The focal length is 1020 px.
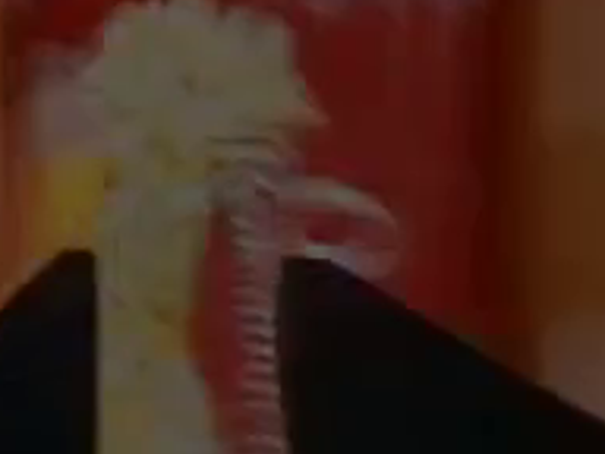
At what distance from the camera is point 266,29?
0.151 metres

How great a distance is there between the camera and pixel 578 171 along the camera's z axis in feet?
0.563

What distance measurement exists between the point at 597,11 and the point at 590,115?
0.053 feet

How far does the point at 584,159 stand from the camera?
0.171 meters

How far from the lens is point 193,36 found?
0.153 m

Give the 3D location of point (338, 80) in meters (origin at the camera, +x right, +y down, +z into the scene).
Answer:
(0.005, -0.021, 0.149)

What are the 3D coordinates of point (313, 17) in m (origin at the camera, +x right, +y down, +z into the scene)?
(0.001, -0.031, 0.149)

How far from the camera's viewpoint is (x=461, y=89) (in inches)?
5.89

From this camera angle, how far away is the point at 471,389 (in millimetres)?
77

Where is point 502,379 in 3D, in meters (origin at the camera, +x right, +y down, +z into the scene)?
(0.014, 0.011, 0.080)

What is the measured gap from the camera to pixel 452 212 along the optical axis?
0.151 metres

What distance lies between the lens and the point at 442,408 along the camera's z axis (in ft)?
0.244

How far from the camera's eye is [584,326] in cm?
17.5
